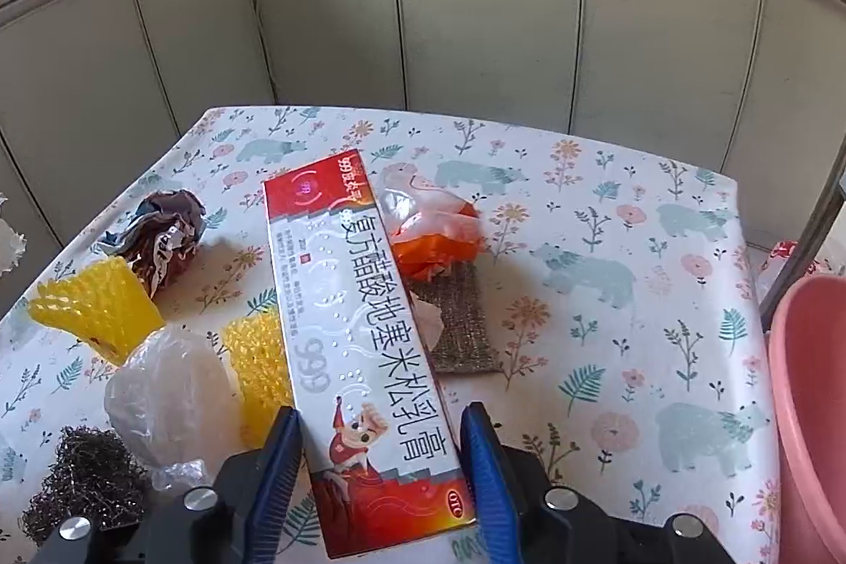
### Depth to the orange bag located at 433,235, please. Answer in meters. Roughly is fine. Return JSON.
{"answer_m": 0.21}

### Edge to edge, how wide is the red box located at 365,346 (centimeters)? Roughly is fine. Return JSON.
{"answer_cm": 4}

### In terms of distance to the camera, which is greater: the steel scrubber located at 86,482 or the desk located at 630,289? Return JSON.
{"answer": "desk"}

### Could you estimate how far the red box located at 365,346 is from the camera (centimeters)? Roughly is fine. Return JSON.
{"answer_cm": 12}

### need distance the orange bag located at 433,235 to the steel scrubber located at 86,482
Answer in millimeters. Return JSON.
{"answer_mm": 189}

